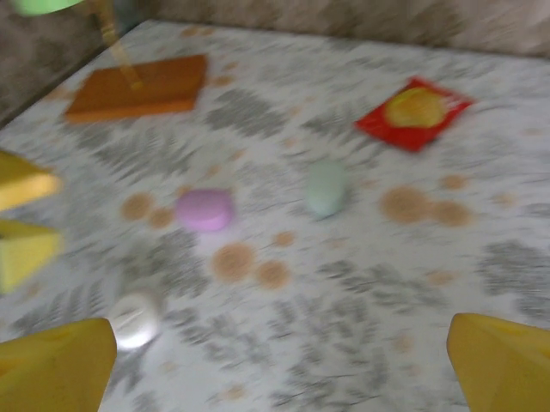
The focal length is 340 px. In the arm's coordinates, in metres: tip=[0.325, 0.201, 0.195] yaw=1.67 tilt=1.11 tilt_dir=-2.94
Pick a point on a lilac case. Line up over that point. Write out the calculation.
Lilac case: pixel (203, 209)
Spot straight below the gripper: (331, 410)
Gap right in the image ~ -0.105 m
Gap up in the image ~ 0.171 m
Image right, in the arm's axes = (cos(yaw), sin(yaw)) = (cos(1.67), sin(1.67)) = (-0.099, 0.995)
Image up, in the arm's axes = (-sin(yaw), cos(yaw)) = (-0.995, -0.099)
Move = gap right * image right + gap up * image up = -0.105 * (-0.099, 0.995) + 0.171 * (-0.995, -0.099) = (-0.160, -0.121) m
Target = tip + move = (0.325, 0.201) + (-0.160, -0.121) = (0.165, 0.080) m
Length of the move = sqrt((-0.160)**2 + (-0.121)**2) = 0.201 m
Lined up to begin with (within 0.02 m)? 0.201 >= 0.02, so no
